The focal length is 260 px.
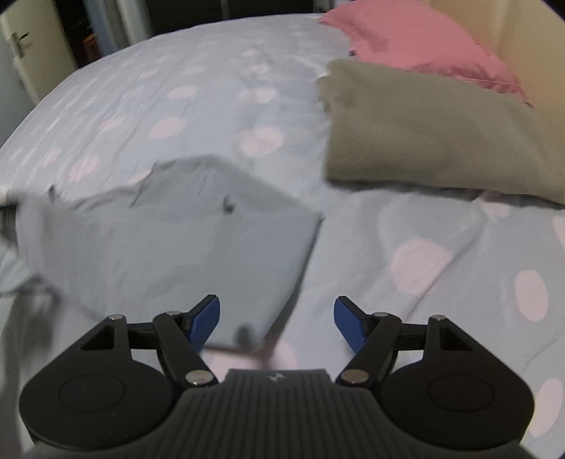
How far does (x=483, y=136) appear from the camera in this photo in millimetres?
253

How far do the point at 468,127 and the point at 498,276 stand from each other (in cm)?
19.2

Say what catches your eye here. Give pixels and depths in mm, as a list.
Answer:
- folded olive blanket (424, 131): 263 mm
- pink pillow (417, 39): 454 mm
- pale blue bedspread (219, 106): 436 mm

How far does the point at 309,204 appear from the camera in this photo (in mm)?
293

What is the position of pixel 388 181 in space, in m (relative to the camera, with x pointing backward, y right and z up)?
(-0.304, 0.138, 0.070)

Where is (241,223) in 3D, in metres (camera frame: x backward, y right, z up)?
(-0.284, -0.038, 0.015)

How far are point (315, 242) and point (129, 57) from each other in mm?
1181

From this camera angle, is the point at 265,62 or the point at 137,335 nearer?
the point at 137,335

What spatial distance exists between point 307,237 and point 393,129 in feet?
0.549

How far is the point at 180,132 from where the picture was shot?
40.0 centimetres

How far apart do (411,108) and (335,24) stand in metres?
0.819

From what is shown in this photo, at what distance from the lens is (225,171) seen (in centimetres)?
31.5

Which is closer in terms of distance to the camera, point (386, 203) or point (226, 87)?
point (386, 203)

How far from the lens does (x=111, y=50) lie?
2291 mm

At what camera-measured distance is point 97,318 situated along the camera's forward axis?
0.226 m

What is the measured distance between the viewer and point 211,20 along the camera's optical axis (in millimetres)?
1596

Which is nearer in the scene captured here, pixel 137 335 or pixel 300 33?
pixel 137 335

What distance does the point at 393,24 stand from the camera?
506 millimetres
